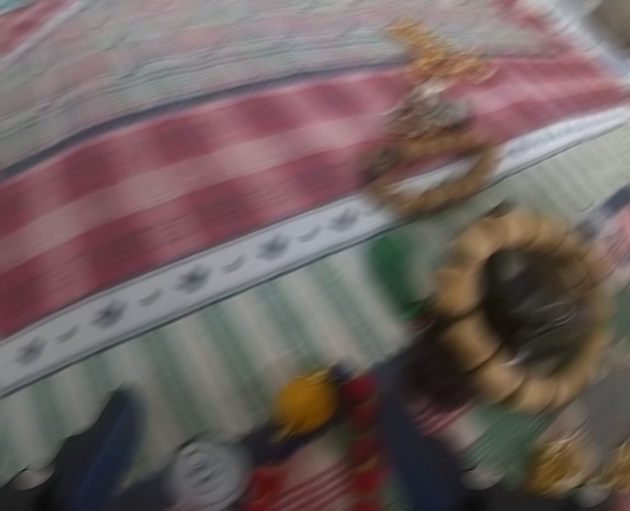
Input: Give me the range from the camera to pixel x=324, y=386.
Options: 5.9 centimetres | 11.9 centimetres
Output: 11.9 centimetres
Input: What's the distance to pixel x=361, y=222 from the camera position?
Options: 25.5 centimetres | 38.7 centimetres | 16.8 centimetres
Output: 16.8 centimetres
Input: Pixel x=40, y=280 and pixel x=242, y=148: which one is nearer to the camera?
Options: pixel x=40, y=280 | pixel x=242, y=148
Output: pixel x=40, y=280
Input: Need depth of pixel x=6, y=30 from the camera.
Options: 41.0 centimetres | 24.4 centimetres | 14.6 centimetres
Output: 24.4 centimetres
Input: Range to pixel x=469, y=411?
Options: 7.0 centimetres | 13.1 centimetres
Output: 13.1 centimetres
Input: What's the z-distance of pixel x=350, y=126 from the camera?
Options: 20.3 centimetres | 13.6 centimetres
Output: 20.3 centimetres
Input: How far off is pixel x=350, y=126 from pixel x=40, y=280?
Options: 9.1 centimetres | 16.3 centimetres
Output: 16.3 centimetres
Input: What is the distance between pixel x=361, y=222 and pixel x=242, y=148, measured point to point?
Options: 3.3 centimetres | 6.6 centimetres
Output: 6.6 centimetres
